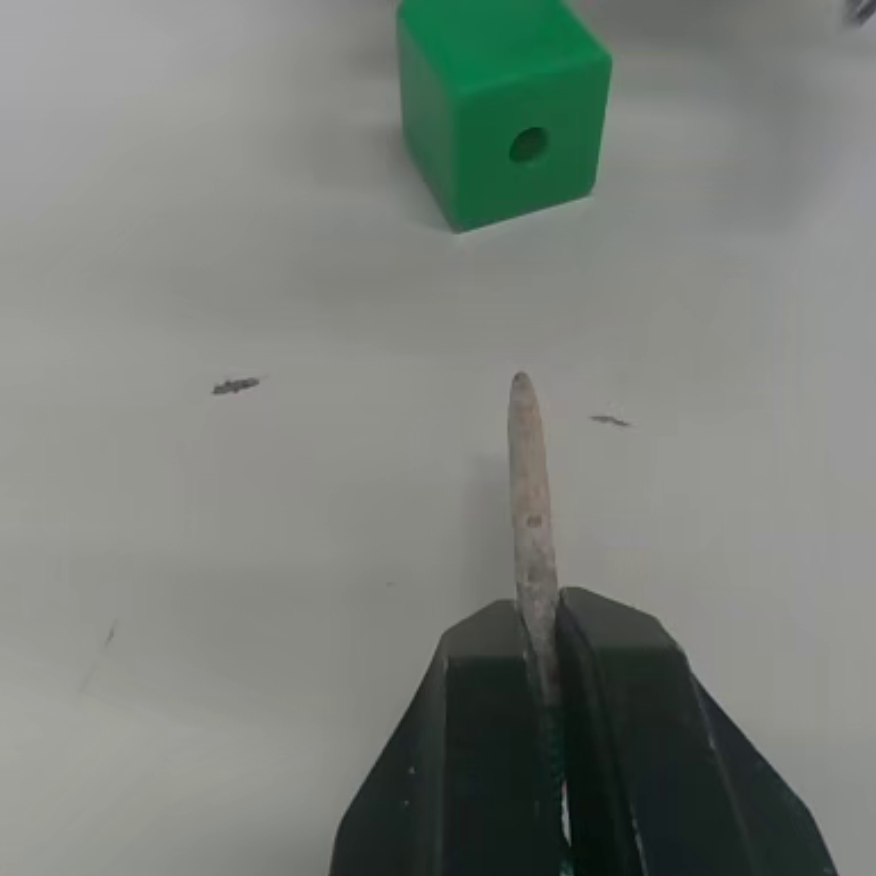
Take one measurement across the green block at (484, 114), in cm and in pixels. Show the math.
Real size ≈ 3.7 cm
Edge pixels: (403, 114), (604, 114)
Size in pixels = 604 − 403 = 201 px
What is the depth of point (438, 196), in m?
0.166
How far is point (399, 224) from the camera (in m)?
0.165
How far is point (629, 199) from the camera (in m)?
0.166
